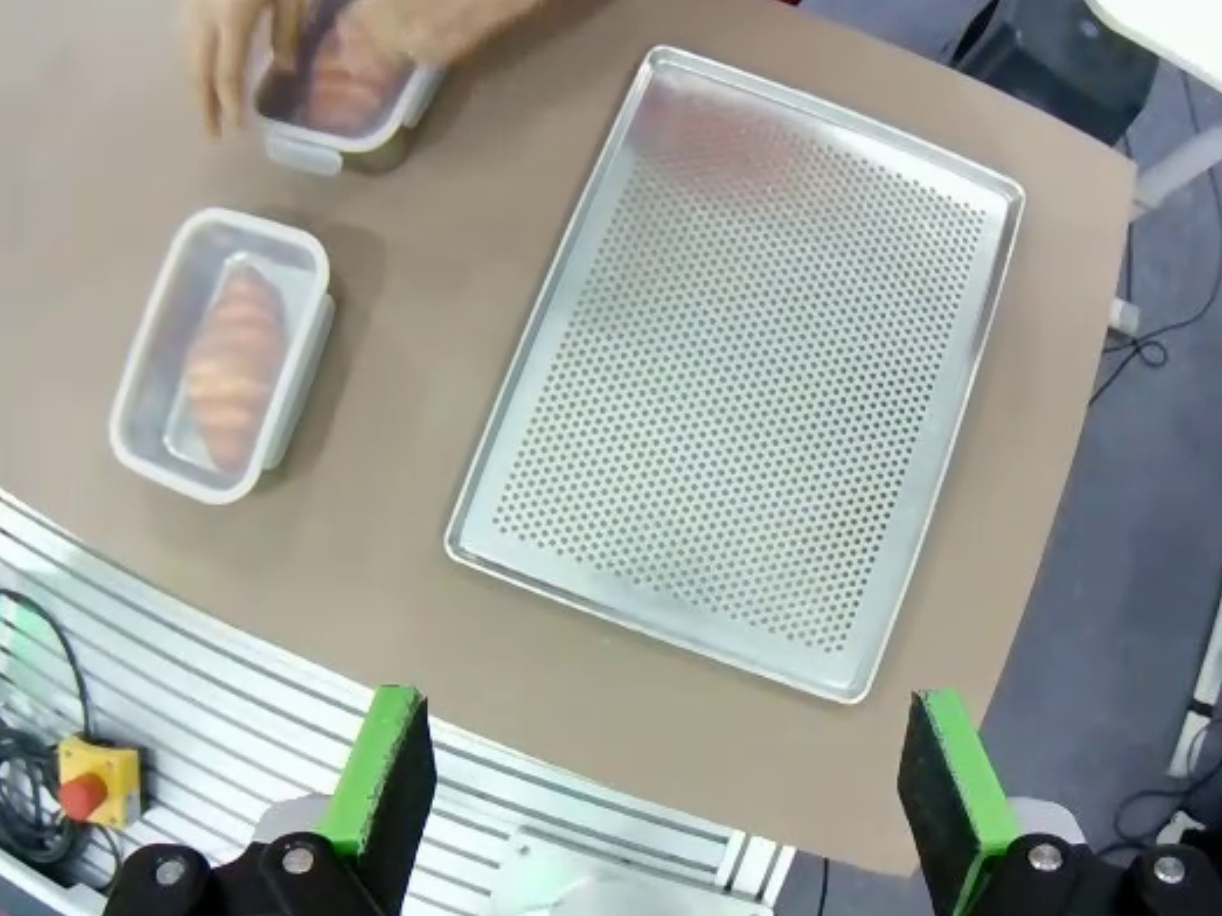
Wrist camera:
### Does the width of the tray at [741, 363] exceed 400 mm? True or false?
False

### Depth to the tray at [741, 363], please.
58.1 cm

